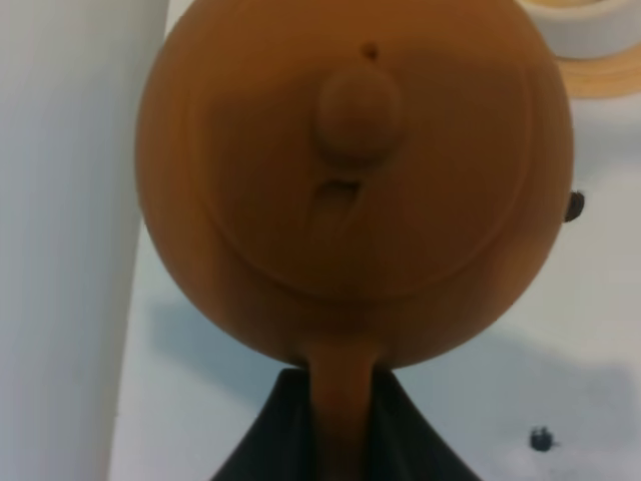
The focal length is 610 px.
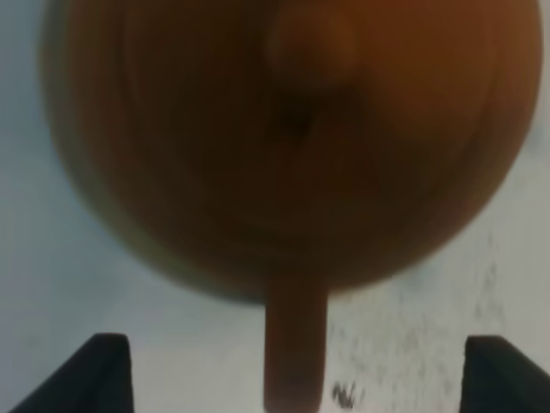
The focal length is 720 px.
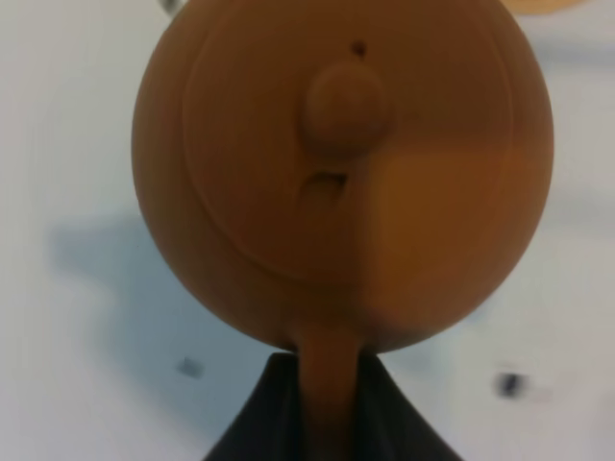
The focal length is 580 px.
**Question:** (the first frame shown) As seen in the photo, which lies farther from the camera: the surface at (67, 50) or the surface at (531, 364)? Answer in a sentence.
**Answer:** Checking the surface at (67, 50) against the surface at (531, 364), the farther from the camera turns out to be the surface at (67, 50).

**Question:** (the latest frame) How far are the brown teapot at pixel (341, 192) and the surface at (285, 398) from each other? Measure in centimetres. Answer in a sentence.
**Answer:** The real-world distance between the brown teapot at pixel (341, 192) and the surface at (285, 398) is approximately 3.6 cm.

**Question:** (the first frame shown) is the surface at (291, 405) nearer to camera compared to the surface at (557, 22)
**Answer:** Yes

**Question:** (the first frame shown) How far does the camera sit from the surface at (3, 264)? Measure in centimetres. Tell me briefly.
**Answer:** The depth of the surface at (3, 264) is 30.6 cm.

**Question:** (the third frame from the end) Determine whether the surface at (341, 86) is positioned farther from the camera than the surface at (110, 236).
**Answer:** No

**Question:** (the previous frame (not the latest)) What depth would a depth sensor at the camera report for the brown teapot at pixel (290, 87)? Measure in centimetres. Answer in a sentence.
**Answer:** The brown teapot at pixel (290, 87) is at a depth of 10.9 cm.

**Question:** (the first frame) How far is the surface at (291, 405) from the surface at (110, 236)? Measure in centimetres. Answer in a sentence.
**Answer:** The actual distance between the surface at (291, 405) and the surface at (110, 236) is close to 24.1 cm.

